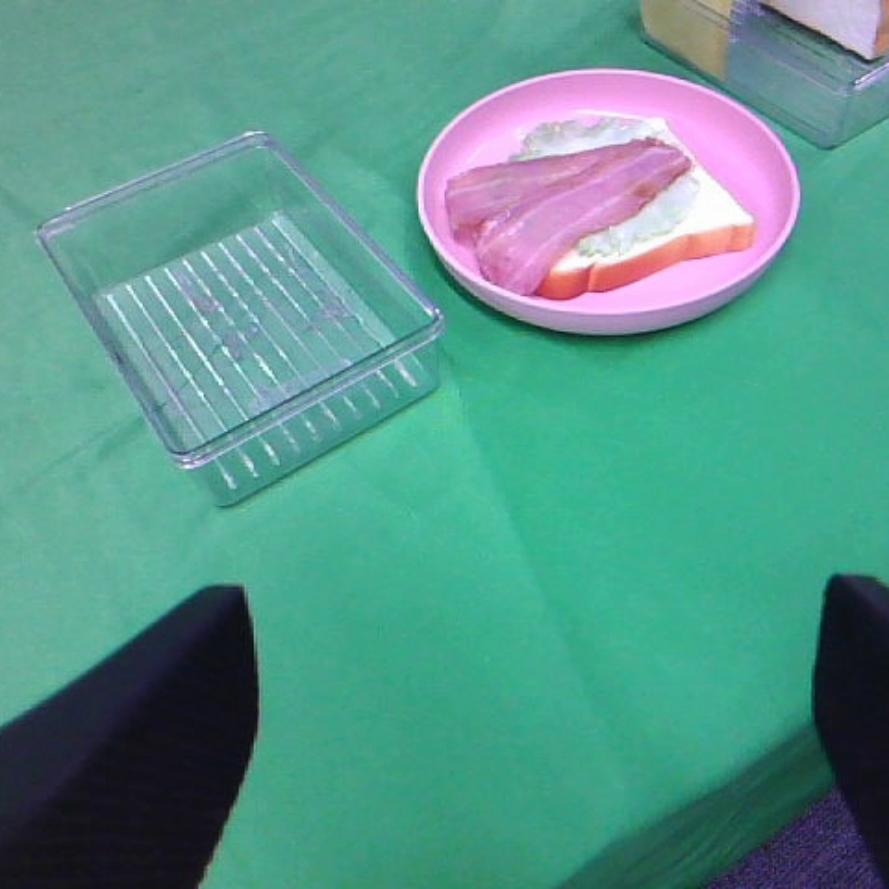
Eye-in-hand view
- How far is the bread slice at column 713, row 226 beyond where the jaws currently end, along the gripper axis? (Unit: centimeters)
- 39.5 cm
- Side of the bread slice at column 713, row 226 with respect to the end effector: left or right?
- right
